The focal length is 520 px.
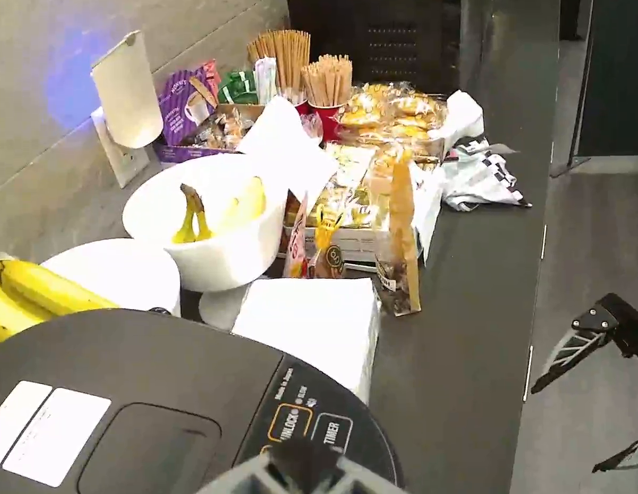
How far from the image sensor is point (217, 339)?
30.0 cm

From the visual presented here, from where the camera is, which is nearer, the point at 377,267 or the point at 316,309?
the point at 316,309

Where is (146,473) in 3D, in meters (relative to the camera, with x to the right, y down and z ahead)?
(-0.081, 0.105, 0.225)

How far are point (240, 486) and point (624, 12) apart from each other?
2.620m

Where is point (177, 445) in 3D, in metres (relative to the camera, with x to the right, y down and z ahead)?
(-0.068, 0.095, 0.237)

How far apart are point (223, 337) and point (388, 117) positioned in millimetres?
787

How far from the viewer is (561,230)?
2.154 metres

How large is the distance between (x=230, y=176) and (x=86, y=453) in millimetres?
574

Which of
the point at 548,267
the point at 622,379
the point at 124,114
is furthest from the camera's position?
the point at 548,267

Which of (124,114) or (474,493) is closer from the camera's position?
(474,493)

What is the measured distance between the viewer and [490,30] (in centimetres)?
169.6

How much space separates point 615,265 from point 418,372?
5.455ft

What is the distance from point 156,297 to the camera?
58.7 cm

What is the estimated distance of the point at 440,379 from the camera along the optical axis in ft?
2.125

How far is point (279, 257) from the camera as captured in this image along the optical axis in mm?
828

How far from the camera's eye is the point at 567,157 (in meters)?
2.549

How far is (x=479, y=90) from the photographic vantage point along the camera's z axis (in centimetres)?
132.8
